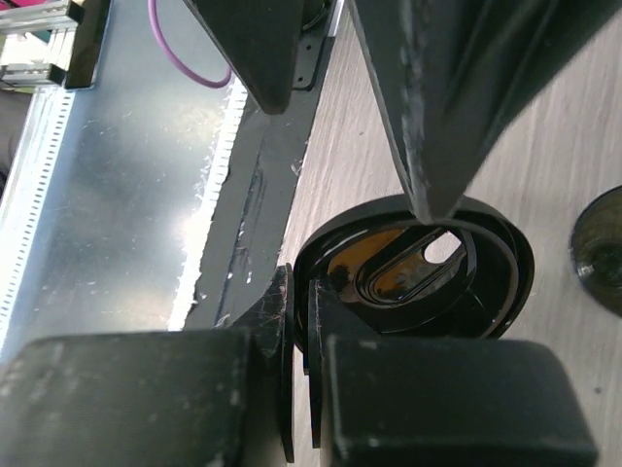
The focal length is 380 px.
Of the two, the surface at (x=225, y=382) and the surface at (x=32, y=67), which is closest to the camera?
surface at (x=225, y=382)

Compare the surface at (x=344, y=191) with the surface at (x=13, y=233): which one is closer to the camera?
surface at (x=344, y=191)

What's the camera depth reading for the surface at (x=91, y=243)? I need it in meters.
0.563

how about the surface at (x=368, y=196), is it farther than 0.9m from the camera
Nope.

How far does the camera sit from the surface at (x=601, y=313)? I need it in meters.
0.303

Give me the direct distance from the surface at (x=368, y=196) to the surface at (x=13, y=233). I need it in meters.
0.626

